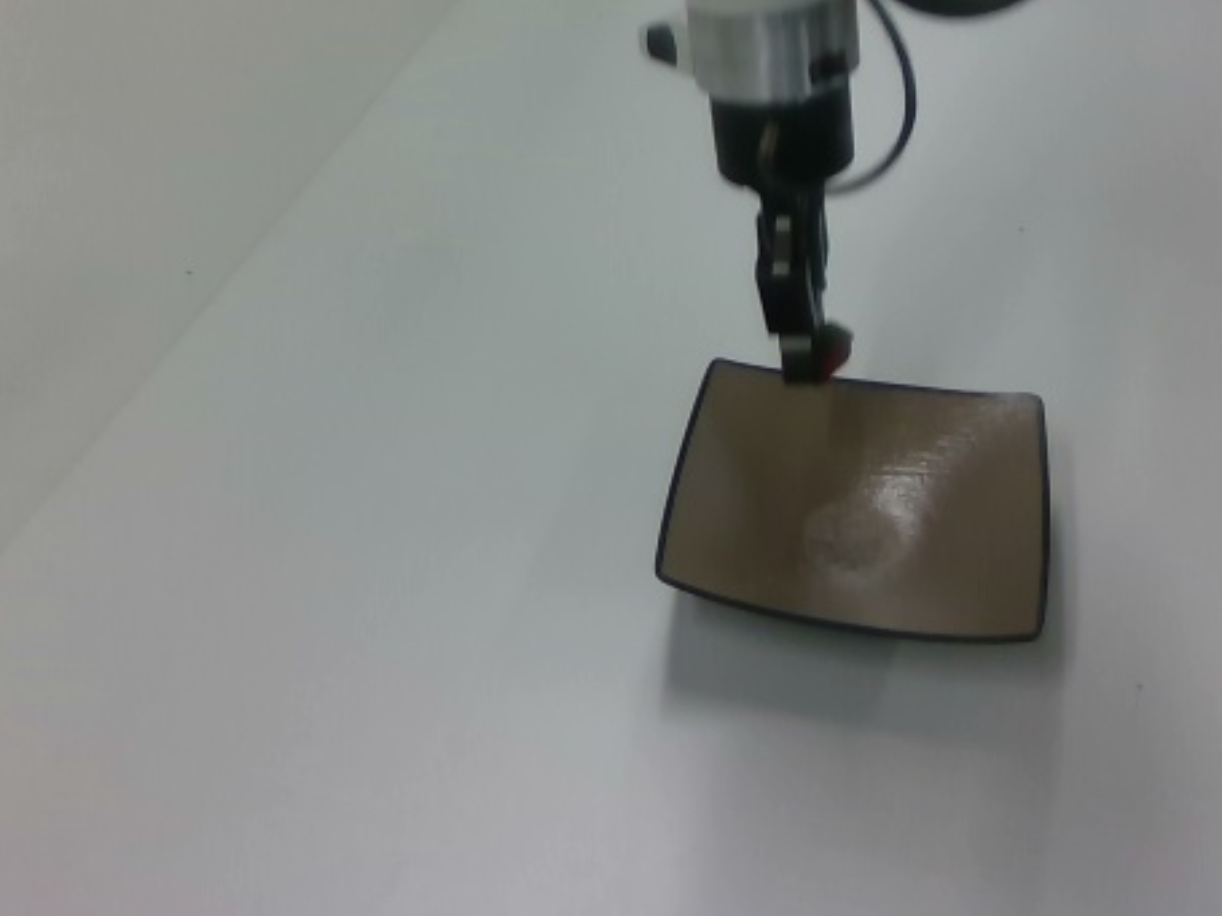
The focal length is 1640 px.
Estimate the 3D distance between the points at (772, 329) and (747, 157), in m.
0.10
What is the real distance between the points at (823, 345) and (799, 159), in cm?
15.1
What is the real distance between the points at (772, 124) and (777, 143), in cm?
1.4
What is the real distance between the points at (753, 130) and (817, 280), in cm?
10.0
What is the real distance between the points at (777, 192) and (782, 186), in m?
0.004
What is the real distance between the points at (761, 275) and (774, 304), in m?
0.03
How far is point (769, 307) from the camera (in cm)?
88.7
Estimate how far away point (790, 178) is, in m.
0.87
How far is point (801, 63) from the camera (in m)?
0.83
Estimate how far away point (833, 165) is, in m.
0.87
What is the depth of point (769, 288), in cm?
87.5
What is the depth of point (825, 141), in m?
0.86
